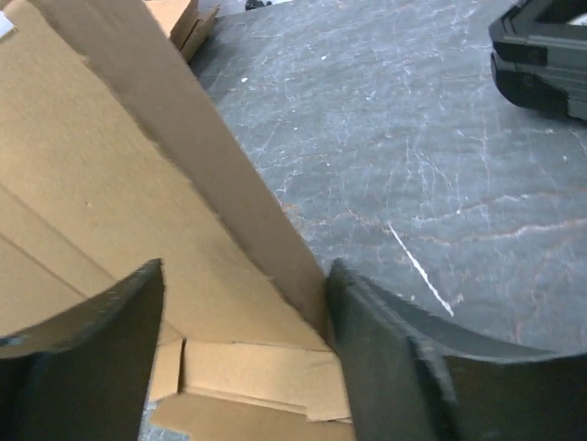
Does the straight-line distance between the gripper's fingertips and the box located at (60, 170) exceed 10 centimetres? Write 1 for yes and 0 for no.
0

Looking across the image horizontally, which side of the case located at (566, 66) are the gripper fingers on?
Left

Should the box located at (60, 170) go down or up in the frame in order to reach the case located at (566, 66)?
Up

